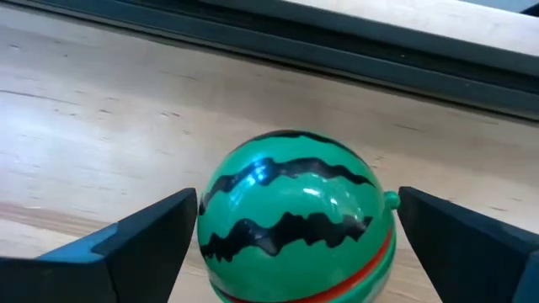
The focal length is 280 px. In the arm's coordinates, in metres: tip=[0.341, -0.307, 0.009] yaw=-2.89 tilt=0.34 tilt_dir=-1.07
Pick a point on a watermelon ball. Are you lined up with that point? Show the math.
Watermelon ball: at (296, 221)
Spot straight below the gripper: (300, 199)
Error right in the image ≈ -0.001 m
Error up in the image ≈ 0.003 m
Image right, in the arm's axes = (cos(yaw), sin(yaw)) = (cos(-2.89), sin(-2.89)) = (-0.969, -0.249)
Image up, in the arm's axes = (-sin(yaw), cos(yaw)) = (0.249, -0.969)
Move = error right * image right + error up * image up = -0.001 * (-0.969, -0.249) + 0.003 * (0.249, -0.969) = (0.002, -0.003) m
New position = tip + move = (0.341, -0.307) + (0.002, -0.003) = (0.343, -0.310) m
Distance to move = sqrt(0.002^2 + (-0.003)^2) = 0.004 m
Lined up (within 0.02 m)? 0.004 < 0.02, so yes
